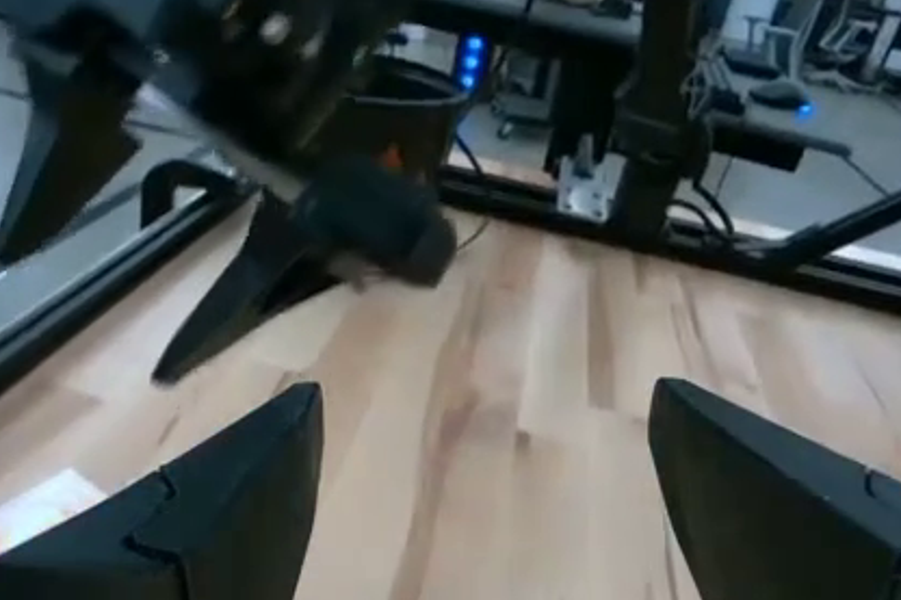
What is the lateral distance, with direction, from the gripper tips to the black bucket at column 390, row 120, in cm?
3.9 cm to the left, roughly.
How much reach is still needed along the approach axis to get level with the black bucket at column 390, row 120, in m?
The black bucket at column 390, row 120 is 0.424 m ahead.
